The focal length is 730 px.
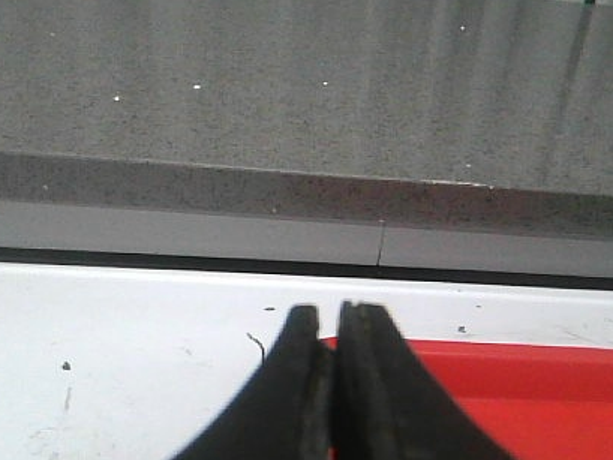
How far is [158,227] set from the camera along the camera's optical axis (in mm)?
582

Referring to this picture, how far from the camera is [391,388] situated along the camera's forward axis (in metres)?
0.091

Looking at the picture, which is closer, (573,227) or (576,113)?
(573,227)

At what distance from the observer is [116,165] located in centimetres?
54.5

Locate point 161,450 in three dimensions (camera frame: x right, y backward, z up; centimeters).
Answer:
(-8.4, -44.3, -12.8)

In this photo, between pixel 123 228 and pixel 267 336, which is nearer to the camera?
pixel 267 336

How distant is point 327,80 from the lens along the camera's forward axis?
728 millimetres

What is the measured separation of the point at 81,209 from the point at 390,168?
0.239m

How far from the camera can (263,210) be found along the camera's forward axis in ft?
1.873

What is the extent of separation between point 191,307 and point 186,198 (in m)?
0.082

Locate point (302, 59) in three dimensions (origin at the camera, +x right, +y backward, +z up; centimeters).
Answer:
(-0.5, -77.9, 18.3)

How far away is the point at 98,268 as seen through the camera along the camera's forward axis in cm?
59.0

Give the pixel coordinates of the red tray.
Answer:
(567,432)

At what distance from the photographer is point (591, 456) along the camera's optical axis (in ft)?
1.508

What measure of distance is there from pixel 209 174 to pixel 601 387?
0.314 metres

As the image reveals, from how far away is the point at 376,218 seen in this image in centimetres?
57.6

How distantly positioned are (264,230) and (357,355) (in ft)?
1.592

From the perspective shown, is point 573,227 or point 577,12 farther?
point 577,12
